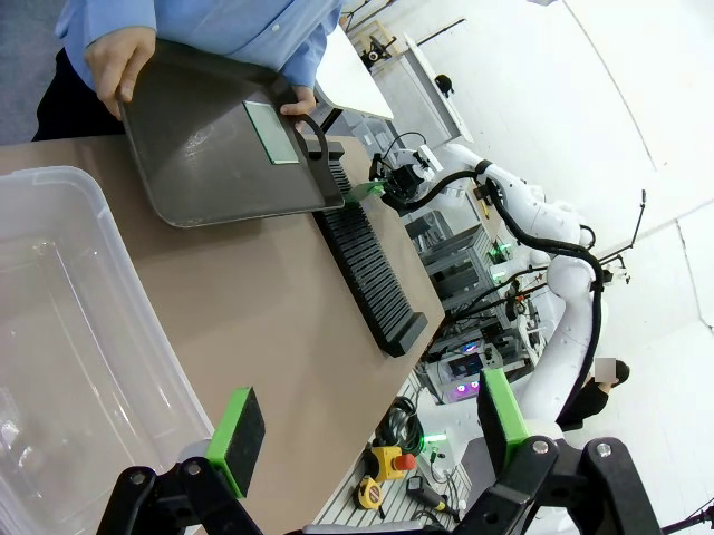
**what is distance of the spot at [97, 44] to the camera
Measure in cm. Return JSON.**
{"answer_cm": 32.7}

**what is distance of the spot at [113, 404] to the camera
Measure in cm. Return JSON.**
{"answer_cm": 34.4}

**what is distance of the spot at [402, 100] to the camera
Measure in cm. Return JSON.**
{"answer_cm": 376.4}

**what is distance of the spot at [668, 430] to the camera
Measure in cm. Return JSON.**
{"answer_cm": 274.8}

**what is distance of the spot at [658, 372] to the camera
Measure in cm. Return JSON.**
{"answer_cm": 335.1}

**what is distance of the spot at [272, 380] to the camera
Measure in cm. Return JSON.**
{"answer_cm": 54.6}

